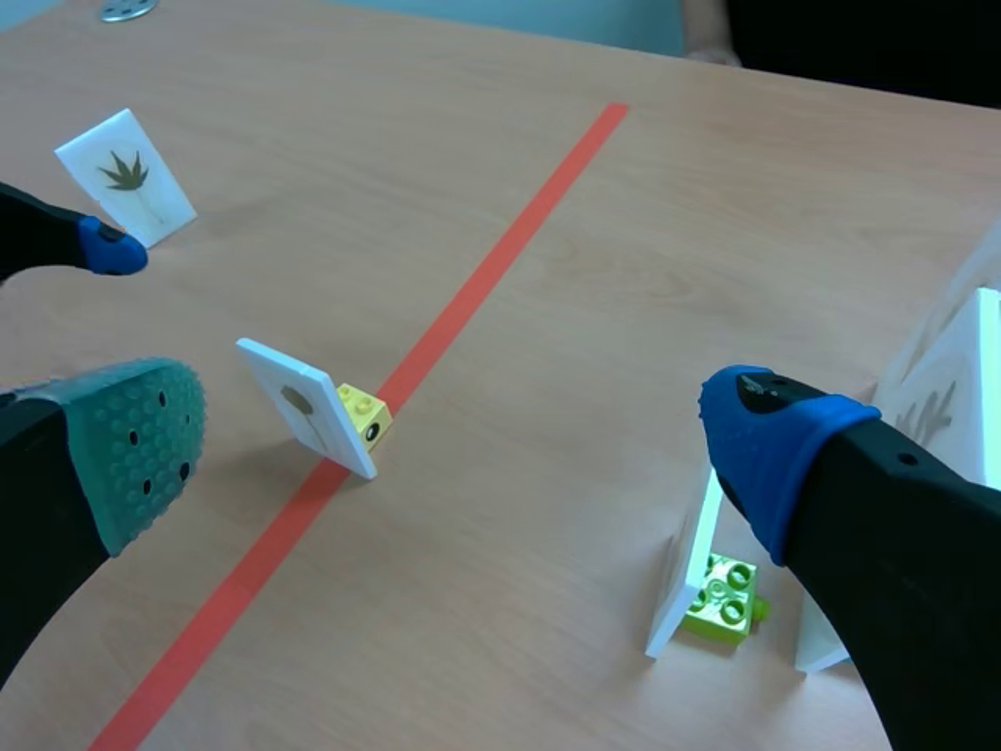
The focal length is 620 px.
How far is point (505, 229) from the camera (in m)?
0.454
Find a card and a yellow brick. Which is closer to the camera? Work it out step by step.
Card: pixel (113, 160), depth ≈ 43.1 cm
Yellow brick: pixel (369, 415), depth ≈ 34.7 cm
Compare the depths: 34.7 < 43.1
Answer: yellow brick
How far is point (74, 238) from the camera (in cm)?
29.4
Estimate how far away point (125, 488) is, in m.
0.094
